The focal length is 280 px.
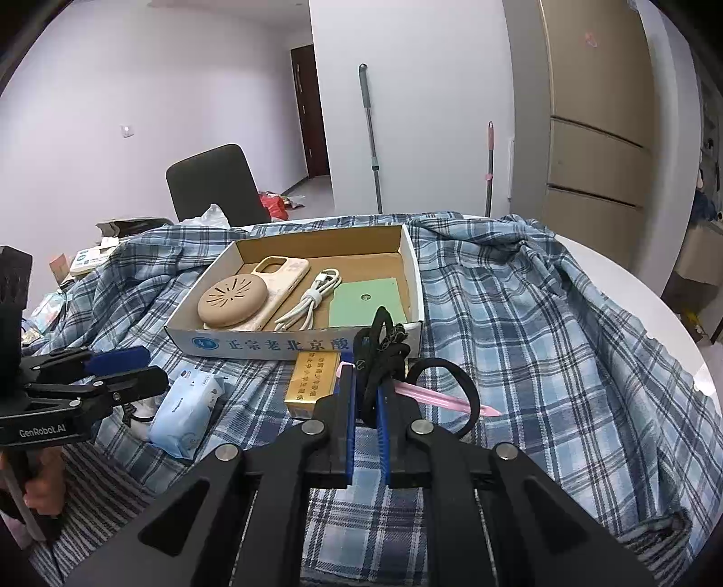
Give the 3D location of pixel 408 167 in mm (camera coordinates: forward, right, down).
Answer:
(1260, 243, -672)

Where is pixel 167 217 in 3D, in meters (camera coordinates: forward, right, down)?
(1.623, -1.420, -0.623)

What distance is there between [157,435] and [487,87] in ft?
5.055

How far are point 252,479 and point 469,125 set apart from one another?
144.9cm

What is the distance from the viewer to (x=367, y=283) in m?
0.309

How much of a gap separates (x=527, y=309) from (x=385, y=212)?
1.282m

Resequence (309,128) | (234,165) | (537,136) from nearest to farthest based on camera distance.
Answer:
(537,136)
(234,165)
(309,128)

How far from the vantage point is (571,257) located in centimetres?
23.1

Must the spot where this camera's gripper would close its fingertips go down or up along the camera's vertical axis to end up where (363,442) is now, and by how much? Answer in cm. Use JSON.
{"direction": "down", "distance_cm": 5.9}

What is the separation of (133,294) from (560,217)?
1.201m

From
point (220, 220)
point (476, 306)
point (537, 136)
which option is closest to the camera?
point (476, 306)

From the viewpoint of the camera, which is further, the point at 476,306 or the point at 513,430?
the point at 476,306

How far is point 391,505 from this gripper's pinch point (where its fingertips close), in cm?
8.9

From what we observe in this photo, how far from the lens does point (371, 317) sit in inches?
10.02

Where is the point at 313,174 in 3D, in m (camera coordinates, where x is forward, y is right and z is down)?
(3.992, -0.733, -1.985)

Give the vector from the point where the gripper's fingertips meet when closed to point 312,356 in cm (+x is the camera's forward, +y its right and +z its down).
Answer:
(8.3, -3.8, 0.6)

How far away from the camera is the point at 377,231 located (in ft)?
1.138

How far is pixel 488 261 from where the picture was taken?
0.336 meters

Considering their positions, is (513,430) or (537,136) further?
(537,136)

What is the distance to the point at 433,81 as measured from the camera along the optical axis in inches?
37.88

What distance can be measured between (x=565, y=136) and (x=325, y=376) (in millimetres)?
1016

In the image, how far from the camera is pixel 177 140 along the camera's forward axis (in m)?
1.536

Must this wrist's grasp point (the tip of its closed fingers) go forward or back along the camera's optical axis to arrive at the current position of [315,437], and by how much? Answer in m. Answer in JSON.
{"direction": "back", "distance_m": 0.056}

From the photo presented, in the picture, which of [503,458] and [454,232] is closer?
[503,458]

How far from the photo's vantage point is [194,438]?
15.9 cm

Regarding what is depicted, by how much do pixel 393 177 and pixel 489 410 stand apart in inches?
53.25

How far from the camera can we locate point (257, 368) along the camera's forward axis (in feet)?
0.762
